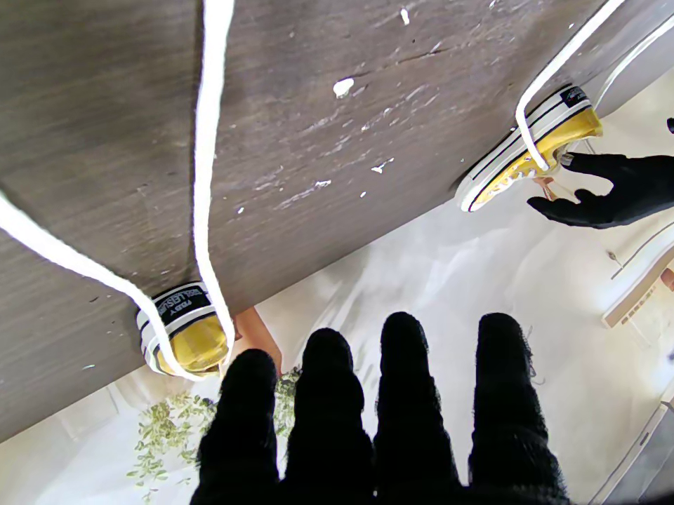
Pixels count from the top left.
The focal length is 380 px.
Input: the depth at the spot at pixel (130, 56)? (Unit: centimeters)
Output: ~11.5 cm
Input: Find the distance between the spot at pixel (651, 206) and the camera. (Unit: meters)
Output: ~0.384 m
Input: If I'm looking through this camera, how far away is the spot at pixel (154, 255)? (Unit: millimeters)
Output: ~242 mm
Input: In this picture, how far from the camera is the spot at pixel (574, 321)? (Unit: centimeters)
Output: ~71.8 cm
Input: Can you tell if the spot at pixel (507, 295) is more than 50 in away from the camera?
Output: no
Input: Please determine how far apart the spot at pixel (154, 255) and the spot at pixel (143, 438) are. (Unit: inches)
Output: ~14.4 in
